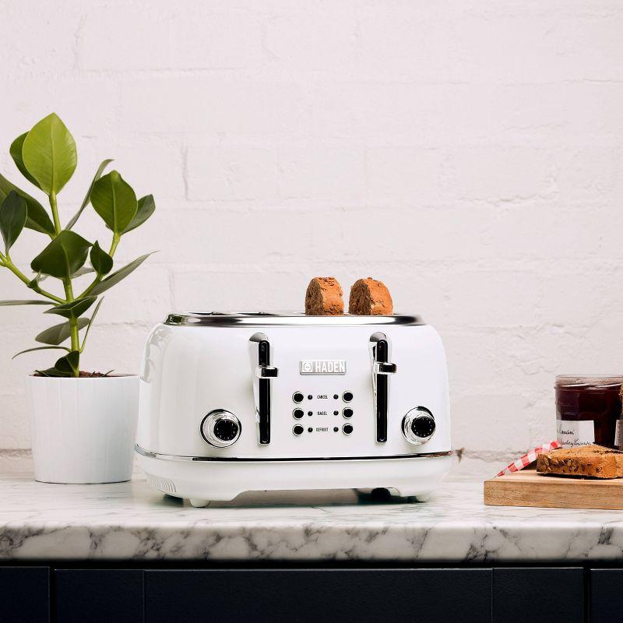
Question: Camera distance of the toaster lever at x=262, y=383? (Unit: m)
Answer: The camera is 1.349 m from the toaster lever at x=262, y=383.

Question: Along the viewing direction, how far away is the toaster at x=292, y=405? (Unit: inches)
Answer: Its depth is about 53.5 in.

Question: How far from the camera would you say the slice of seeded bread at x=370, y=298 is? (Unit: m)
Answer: Maybe 1.445 m.

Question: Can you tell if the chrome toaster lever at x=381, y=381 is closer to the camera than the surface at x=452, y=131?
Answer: yep

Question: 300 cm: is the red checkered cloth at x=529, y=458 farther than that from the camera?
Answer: nope

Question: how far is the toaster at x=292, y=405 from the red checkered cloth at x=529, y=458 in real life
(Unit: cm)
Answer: The distance is about 28.0 cm.

